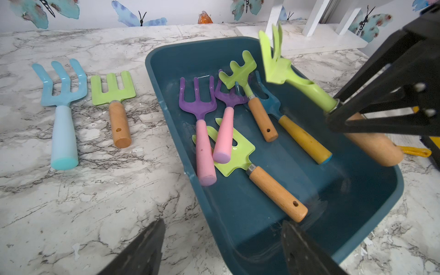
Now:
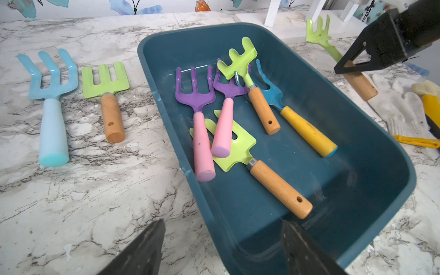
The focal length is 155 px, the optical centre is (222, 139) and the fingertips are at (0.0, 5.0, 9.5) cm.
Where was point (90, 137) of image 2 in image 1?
[98, 142]
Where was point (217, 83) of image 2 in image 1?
[218, 92]
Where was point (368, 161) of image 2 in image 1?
[360, 169]
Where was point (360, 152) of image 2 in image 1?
[353, 160]
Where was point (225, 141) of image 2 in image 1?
[226, 147]
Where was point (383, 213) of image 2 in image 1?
[371, 218]
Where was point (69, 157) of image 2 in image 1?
[78, 161]
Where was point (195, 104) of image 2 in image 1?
[197, 112]
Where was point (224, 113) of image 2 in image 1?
[225, 121]
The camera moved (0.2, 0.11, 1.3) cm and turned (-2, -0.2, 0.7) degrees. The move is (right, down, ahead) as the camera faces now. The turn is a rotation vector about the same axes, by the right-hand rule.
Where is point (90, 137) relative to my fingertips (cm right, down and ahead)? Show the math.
Match in image 1: (98, 142)
Lens distortion: small
With the camera's turn undone = (98, 142) rotated by (2, 0.2, -0.7) degrees = (99, 138)
Parallax in x = 99 - 90 = 9 px, too small to triangulate
Depth by eye ≈ 22.1 cm
Right of the camera = (x - centre x) × depth / focal length = (90 - 222) × 22.1 / 155 = -18.8 cm
Down from the camera = (y - centre y) × depth / focal length = (137 - 139) × 22.1 / 155 = -0.3 cm
Offset = (right, down, depth) - fingertips = (-18.8, -0.3, 22.1) - (0.0, 5.0, 9.5) = (-18.8, -5.3, 12.6) cm
Between the fingers? no
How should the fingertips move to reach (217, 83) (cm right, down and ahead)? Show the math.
Match in image 1: (218, 92)
Lens distortion: small
With the camera's turn undone = (218, 92) rotated by (2, 0.2, -0.7) degrees = (218, 86)
Parallax in y = 86 - 83 = 3 px, too small to triangulate
Depth by eye ≈ 29.2 cm
Right of the camera ≈ -0.9 cm
Down from the camera ≈ -10.0 cm
Offset = (right, down, depth) - fingertips = (-0.9, -10.0, 29.2) - (0.0, 5.0, 9.5) = (-0.9, -15.0, 19.7) cm
Between the fingers? no
